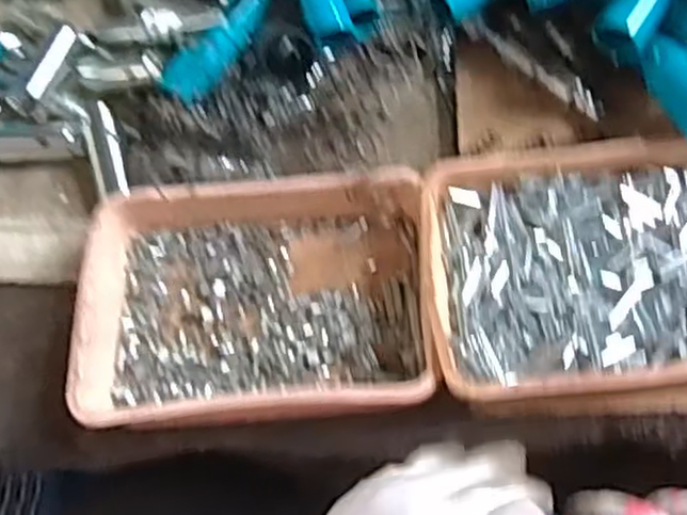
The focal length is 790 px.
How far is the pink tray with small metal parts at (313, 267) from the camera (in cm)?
46.1
